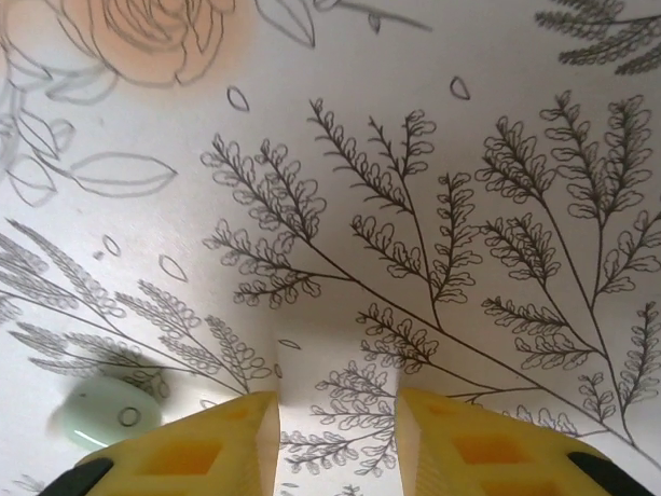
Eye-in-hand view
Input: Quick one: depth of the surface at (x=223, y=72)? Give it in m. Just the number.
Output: 0.072
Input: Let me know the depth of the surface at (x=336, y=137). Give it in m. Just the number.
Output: 0.074
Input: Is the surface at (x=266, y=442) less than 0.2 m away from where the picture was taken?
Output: Yes.
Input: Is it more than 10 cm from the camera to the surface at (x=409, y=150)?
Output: No.
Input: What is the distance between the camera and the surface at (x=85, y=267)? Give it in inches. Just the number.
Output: 3.5
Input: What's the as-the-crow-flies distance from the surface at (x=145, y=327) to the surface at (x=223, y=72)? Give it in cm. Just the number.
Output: 5.7
